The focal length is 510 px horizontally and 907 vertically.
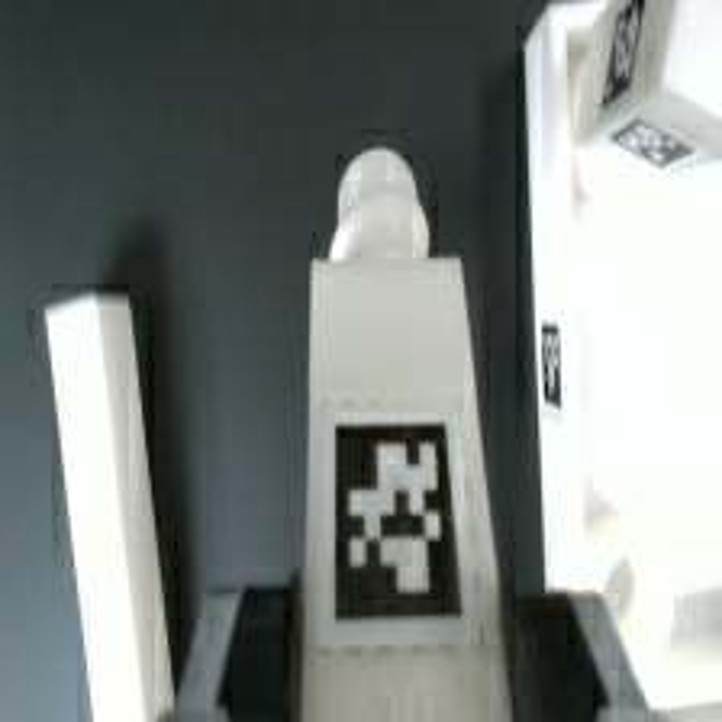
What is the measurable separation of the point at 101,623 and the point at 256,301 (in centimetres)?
9.8

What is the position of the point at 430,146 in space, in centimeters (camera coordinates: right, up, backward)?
(2.9, 5.4, -23.2)

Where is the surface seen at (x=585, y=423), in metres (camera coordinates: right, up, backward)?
(0.100, -0.018, -0.232)

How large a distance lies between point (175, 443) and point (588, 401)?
7.43 inches

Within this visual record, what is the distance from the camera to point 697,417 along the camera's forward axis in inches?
9.15

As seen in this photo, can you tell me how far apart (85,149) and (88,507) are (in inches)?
3.65

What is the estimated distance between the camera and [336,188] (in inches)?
9.16

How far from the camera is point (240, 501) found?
23.5 centimetres

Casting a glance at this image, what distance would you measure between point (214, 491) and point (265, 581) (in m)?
0.033

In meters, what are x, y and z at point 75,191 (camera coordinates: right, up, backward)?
(-0.132, 0.042, -0.233)

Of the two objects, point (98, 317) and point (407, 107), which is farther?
point (407, 107)

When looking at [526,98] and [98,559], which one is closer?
[98,559]

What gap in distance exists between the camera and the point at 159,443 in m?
0.235

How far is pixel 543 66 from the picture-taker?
216mm

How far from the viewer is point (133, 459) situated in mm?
221

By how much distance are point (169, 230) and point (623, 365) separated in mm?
210

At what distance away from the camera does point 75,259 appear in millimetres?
233

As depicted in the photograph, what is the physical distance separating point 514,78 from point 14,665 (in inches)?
10.88

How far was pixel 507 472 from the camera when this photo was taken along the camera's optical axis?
0.772ft

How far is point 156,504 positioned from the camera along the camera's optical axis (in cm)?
23.5

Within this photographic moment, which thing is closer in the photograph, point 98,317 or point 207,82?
point 98,317
